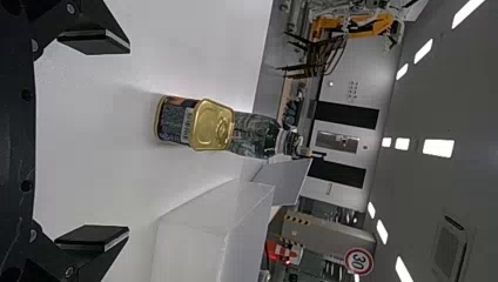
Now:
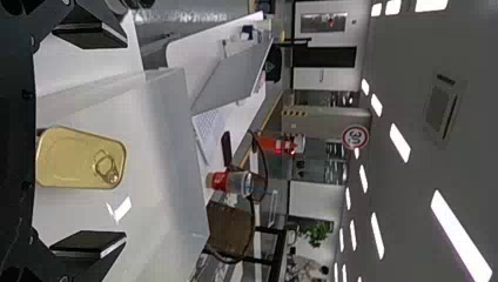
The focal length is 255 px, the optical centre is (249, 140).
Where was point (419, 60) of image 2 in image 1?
[427, 198]
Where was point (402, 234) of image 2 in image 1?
out of view
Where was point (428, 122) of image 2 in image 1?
[437, 264]
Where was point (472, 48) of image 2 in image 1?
[478, 200]
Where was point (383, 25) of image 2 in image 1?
[392, 156]
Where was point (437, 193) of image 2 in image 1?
out of view
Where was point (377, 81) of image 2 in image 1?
[383, 207]
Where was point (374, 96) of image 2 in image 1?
[379, 222]
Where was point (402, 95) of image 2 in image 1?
[409, 228]
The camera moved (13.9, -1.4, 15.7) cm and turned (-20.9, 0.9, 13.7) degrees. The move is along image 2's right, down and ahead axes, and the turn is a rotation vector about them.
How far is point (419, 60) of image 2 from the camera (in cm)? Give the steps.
Match in image 1: (427, 198)
Lens distortion: small
With the camera's turn undone = (427, 198) rotated by (20.9, -0.9, -13.7) degrees = (421, 61)
Disparity in x = 421 − 419 = 2 px, too small to triangulate
Estimated depth ≈ 429.1 cm
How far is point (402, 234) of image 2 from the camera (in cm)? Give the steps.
Match in image 1: out of view, so can't triangulate
Estimated depth ≈ 445.1 cm
